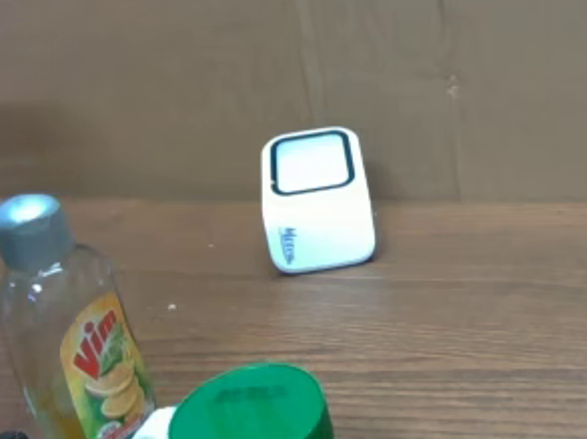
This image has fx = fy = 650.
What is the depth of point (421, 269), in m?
0.537
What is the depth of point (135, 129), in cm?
75.0
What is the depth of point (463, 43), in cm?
58.8
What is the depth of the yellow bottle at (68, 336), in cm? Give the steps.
Real size ≈ 5.7 cm
Endpoints: (11, 355), (125, 318)
Size in pixels = √((125 - 11)² + (355 - 318)²) = 120 px
Distance = focal length · real size / size in pixels = 650 · 5.7 / 120 = 30.9 cm
